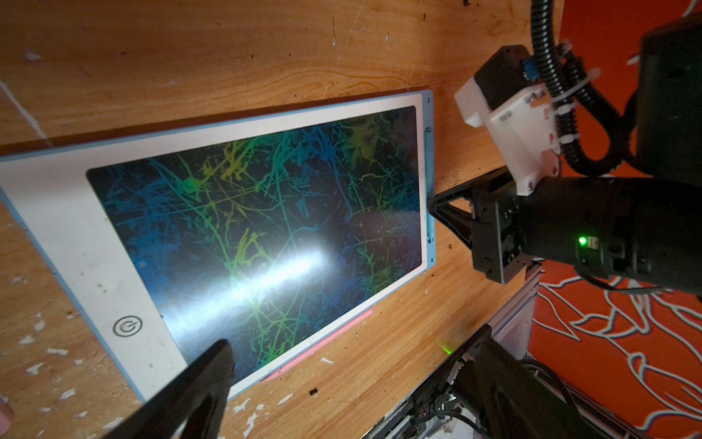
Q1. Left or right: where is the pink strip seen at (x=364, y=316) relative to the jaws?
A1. right

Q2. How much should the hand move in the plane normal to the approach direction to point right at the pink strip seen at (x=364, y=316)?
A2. 0.011 m to the right, 0.123 m down

